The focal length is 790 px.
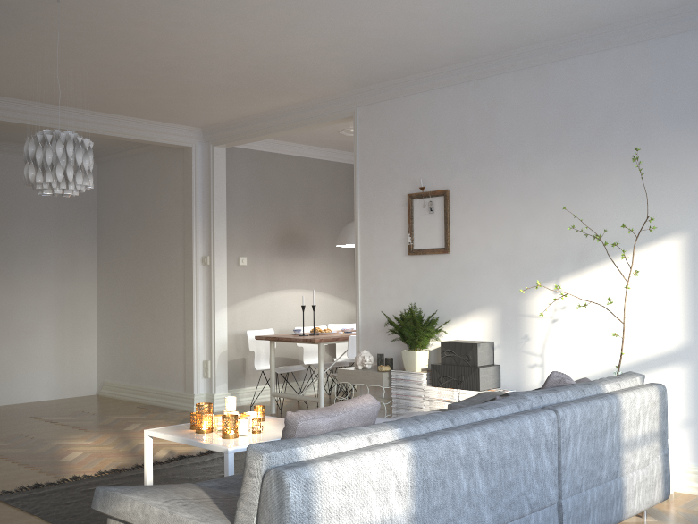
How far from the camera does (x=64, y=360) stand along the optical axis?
8.99 metres

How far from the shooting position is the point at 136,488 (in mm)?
2894

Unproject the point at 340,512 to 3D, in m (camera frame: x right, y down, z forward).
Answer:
(-0.03, 0.76, 2.39)

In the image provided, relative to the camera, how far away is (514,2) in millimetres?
4400

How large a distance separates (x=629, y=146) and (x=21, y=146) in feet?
21.4

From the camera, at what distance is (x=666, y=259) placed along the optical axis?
4.61 metres

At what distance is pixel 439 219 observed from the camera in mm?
5844

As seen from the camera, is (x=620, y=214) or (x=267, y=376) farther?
(x=267, y=376)

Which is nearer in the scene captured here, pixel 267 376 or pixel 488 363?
pixel 488 363

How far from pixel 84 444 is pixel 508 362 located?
132 inches

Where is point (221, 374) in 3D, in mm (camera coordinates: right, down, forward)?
(-1262, 1110, 7885)

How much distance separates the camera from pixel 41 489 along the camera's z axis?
16.0 feet

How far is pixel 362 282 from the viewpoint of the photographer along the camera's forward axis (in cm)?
640

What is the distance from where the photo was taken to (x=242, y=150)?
8.35m

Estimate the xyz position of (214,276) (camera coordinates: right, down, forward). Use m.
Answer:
(-1.33, 0.15, 7.88)

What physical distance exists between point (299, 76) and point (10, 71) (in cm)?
207

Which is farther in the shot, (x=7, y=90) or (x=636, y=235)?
(x=7, y=90)

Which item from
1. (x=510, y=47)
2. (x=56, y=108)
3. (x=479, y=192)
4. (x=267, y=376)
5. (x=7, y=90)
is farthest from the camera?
(x=267, y=376)

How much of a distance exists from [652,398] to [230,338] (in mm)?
5050

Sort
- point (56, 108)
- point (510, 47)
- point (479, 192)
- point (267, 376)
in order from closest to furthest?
1. point (510, 47)
2. point (479, 192)
3. point (56, 108)
4. point (267, 376)

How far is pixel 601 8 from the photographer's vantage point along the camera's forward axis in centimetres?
450

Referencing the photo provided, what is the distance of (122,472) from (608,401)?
3.24 metres

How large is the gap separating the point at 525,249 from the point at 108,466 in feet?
10.5
